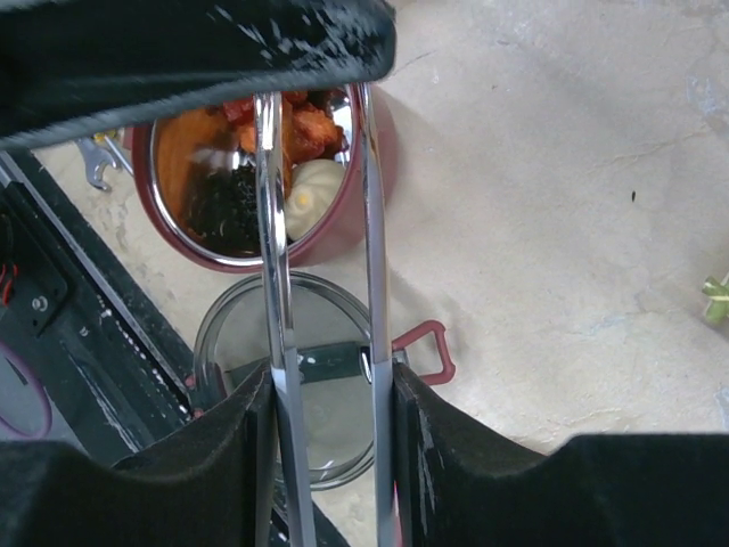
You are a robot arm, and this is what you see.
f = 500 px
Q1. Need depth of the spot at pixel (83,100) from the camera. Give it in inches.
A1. Around 3.5 inches

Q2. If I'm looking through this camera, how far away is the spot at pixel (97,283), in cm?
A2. Around 42.4 centimeters

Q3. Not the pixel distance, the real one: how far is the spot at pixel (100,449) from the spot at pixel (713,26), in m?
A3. Around 0.531 meters

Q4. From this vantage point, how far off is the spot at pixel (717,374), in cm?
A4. Around 27.9 centimeters

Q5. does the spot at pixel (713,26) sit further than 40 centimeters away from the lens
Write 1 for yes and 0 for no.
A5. 0

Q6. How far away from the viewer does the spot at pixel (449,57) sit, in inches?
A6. Around 12.5 inches

